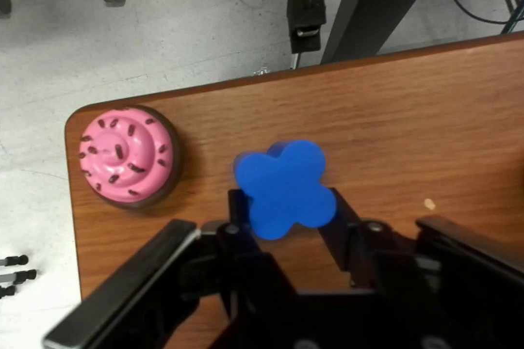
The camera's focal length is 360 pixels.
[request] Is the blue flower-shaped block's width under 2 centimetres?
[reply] no
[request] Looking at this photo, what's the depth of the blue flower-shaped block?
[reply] about 15.9 centimetres
